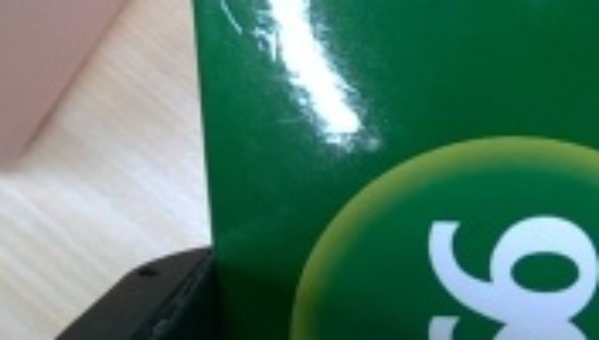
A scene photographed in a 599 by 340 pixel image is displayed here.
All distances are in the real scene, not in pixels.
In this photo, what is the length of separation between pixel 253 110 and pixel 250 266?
1.8 centimetres

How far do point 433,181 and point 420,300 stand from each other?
0.046ft

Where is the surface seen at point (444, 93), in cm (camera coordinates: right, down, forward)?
(1.5, -0.8, 7.8)

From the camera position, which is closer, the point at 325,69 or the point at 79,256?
the point at 325,69

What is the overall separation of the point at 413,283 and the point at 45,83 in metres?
0.191

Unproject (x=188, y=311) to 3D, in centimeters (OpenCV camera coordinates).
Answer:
(-1.2, 1.6, 8.3)

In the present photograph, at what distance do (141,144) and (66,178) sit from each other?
3.0cm

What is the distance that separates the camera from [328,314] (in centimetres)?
8.7

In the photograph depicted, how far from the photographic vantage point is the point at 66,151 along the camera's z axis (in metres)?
0.271

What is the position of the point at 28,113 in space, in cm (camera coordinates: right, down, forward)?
(-8.2, -1.7, 25.3)

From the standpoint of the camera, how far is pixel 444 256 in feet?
0.266

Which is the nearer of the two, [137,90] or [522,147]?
[522,147]

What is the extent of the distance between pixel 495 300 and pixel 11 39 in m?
0.170

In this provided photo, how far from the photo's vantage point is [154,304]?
82 mm

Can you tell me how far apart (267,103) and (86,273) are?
20.9cm

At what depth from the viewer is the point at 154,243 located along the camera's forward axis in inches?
10.58

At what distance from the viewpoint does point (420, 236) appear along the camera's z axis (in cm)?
8.2

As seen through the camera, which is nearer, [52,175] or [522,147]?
[522,147]

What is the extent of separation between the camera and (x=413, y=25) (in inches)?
3.07

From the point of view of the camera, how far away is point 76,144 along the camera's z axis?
0.270 metres

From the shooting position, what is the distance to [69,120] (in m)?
0.269
